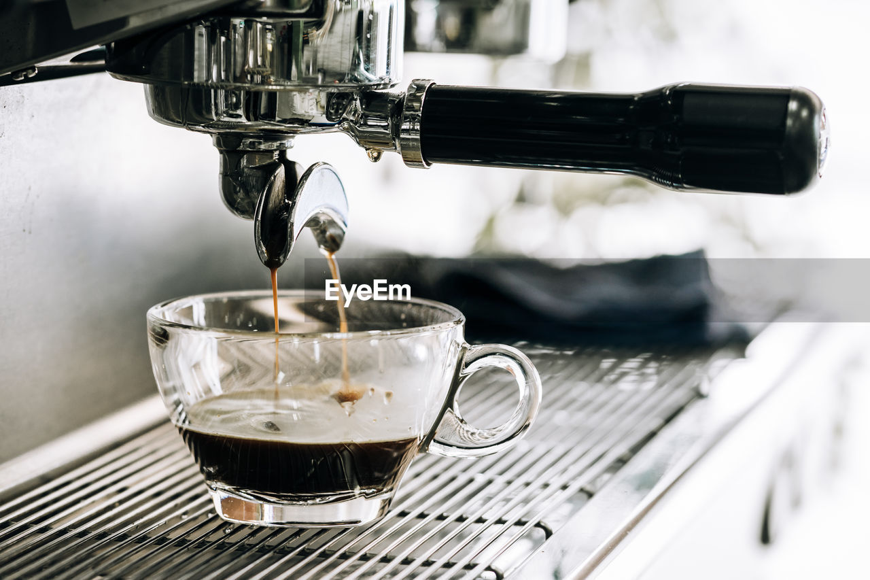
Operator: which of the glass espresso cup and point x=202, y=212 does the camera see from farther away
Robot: point x=202, y=212
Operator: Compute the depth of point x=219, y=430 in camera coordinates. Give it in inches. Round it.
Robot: 15 in
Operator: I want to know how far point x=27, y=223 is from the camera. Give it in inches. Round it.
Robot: 17 in
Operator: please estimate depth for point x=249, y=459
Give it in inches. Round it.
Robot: 15 in
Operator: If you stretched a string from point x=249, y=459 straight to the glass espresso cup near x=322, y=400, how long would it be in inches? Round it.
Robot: 1 in
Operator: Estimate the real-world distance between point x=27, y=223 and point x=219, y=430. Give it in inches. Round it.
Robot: 4 in
